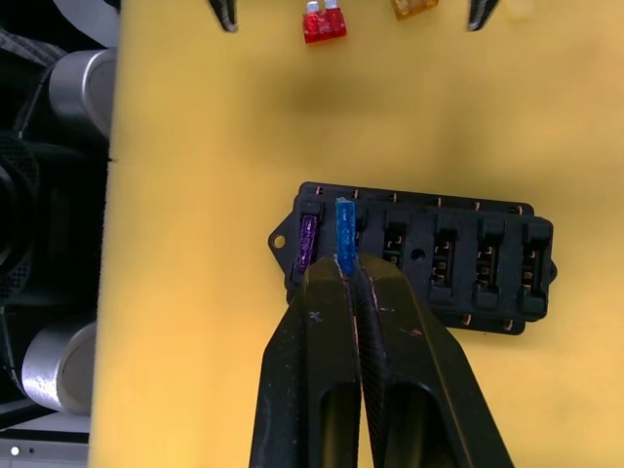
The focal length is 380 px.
Between pixel x=193, y=256 and the blue fuse near x=343, y=234, the greater distance from the camera belongs to pixel x=193, y=256.
Relative to the camera, the seated purple fuse near x=307, y=244 sits at a depth of 12.9 centimetres.
Of pixel x=530, y=30 and the fuse box near x=419, y=257, the one sitting further away is pixel x=530, y=30.
The camera is separated from pixel x=295, y=106 by 16.5 centimetres.
Pixel x=48, y=313 is at a depth of 30.2 centimetres.
In this image, the depth of pixel x=13, y=331 is roughly 28.2 centimetres.
The blue fuse near x=343, y=234 lies at a distance from the seated purple fuse near x=307, y=244 of about 3.4 centimetres.
Relative to the camera, pixel x=329, y=231 sits at a depth of 13.1 centimetres.
